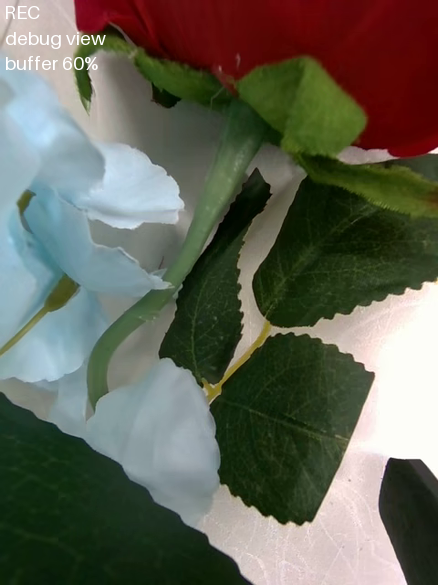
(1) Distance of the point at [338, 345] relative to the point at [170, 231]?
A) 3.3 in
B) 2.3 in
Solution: B) 2.3 in
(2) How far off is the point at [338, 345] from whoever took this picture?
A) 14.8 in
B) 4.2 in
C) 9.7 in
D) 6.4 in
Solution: B) 4.2 in
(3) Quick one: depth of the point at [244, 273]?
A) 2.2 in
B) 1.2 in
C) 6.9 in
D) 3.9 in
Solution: D) 3.9 in
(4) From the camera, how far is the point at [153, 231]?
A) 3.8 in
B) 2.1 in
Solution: A) 3.8 in
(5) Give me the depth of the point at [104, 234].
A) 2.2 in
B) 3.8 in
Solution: B) 3.8 in
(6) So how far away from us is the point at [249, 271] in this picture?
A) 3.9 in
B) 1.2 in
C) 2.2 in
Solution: A) 3.9 in
